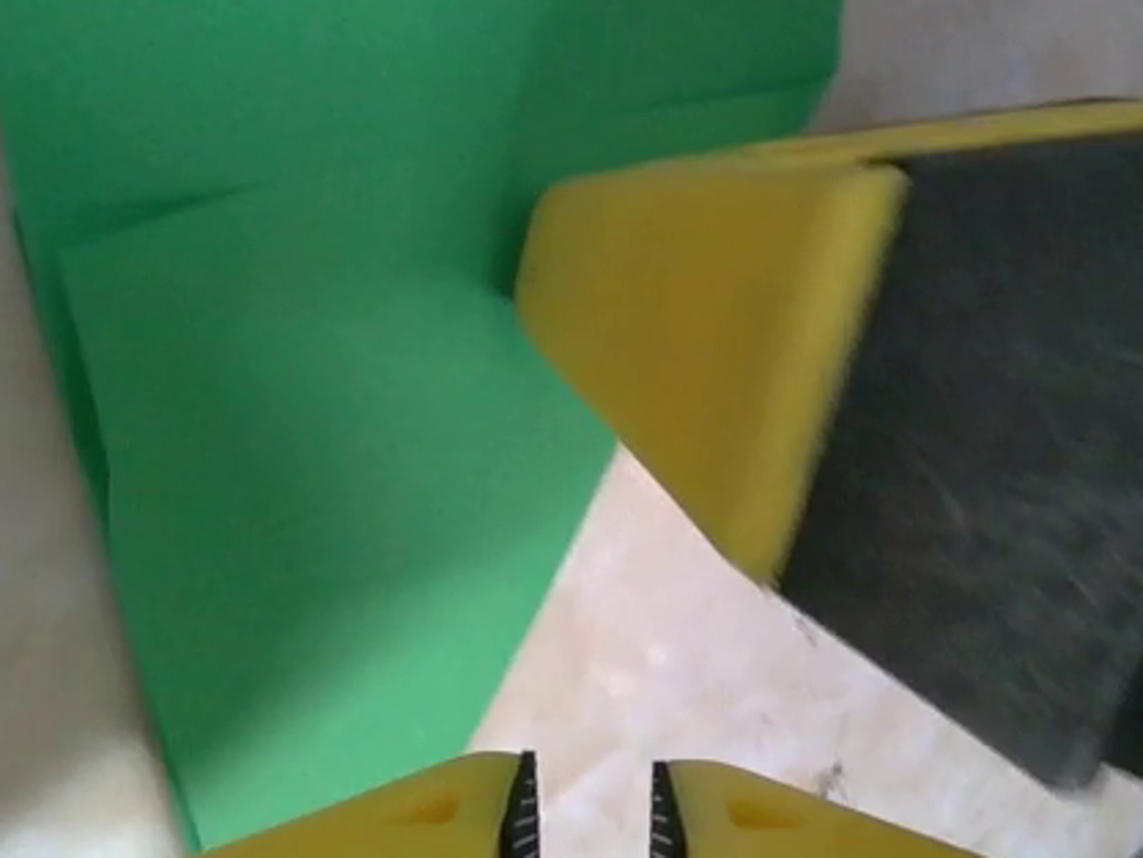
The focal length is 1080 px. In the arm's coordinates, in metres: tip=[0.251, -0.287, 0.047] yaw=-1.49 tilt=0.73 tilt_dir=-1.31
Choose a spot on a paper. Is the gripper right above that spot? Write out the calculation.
Paper: pixel (333, 300)
Going straight down, the gripper lands at: (398, 657)
Error right in the picture ≈ -0.005 m
Error up in the picture ≈ 0.041 m
Picture right, in the arm's axes = (cos(yaw), sin(yaw)) = (cos(-1.49), sin(-1.49)) = (0.081, -0.997)
Picture up, in the arm's axes = (-sin(yaw), cos(yaw)) = (0.997, 0.081)
Move = error right × picture right + error up × picture up = -0.005 × (0.081, -0.997) + 0.041 × (0.997, 0.081) = (0.040, 0.008) m
New position = tip + move = (0.251, -0.287) + (0.040, 0.008) = (0.291, -0.279) m
Length of the move = √(0.040² + 0.008²) = 0.041 m
Lined up (within 0.02 m)? 0.041 ≥ 0.02, so no
